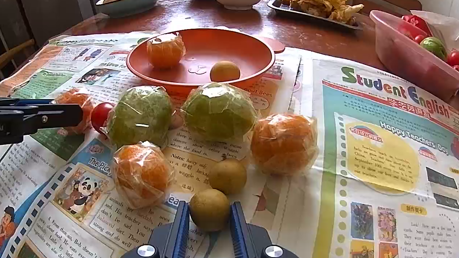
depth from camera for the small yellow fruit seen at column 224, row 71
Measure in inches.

It's roughly 7.4 in from the lens.

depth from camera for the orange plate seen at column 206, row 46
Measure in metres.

0.255 m, roughly.

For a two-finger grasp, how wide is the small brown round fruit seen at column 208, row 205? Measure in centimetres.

2.2 cm wide.

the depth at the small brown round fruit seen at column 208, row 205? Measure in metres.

The camera is 0.115 m from the small brown round fruit seen at column 208, row 205.

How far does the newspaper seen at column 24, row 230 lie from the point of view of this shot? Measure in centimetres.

It's 12.3 cm away.

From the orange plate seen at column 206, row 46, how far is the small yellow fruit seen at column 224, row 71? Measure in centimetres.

Close to 9.3 cm.

